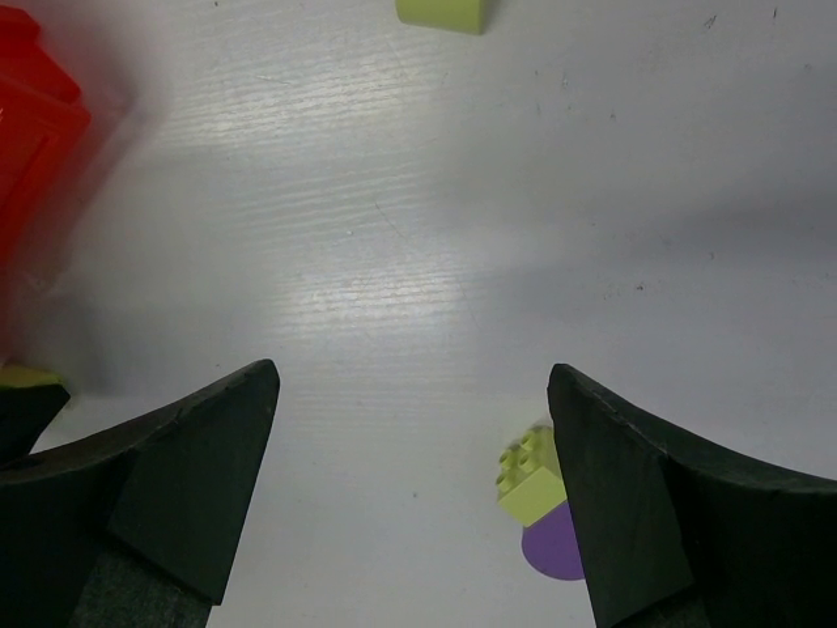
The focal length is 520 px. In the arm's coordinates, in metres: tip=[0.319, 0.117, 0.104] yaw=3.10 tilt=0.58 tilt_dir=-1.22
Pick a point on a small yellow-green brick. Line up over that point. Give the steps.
Small yellow-green brick: at (534, 482)
Where the gripper would land: (468, 286)
Error right in the image ≈ 0.036 m
Error up in the image ≈ -0.081 m
Image right, in the arm's axes = (cos(yaw), sin(yaw)) = (cos(3.10), sin(3.10)) = (-0.999, 0.042)
Image up, in the arm's axes = (-sin(yaw), cos(yaw)) = (-0.042, -0.999)
Move = error right × image right + error up × image up = 0.036 × (-0.999, 0.042) + (-0.081) × (-0.042, -0.999) = (-0.033, 0.082) m
New position = tip + move = (0.319, 0.117) + (-0.033, 0.082) = (0.286, 0.199) m
Length of the move = √((-0.033)² + 0.082²) = 0.088 m
Lined up before the move (within 0.02 m)? 0.088 ≥ 0.02, so no
